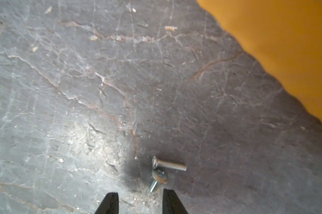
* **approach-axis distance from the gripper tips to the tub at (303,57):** 27 mm
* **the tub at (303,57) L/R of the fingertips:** Right
